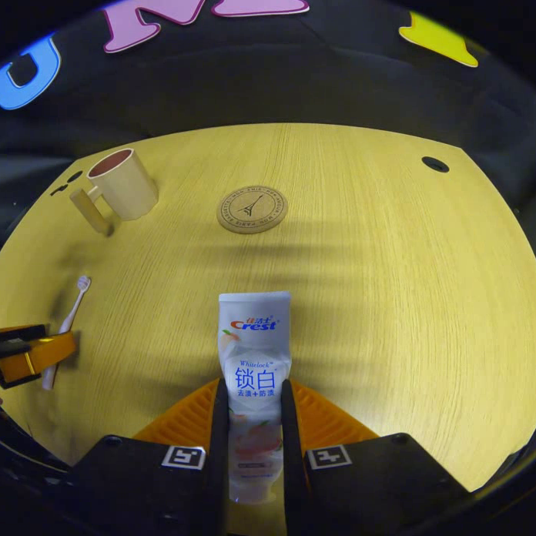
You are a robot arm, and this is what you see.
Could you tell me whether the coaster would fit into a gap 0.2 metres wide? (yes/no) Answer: yes
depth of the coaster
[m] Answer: 0.316
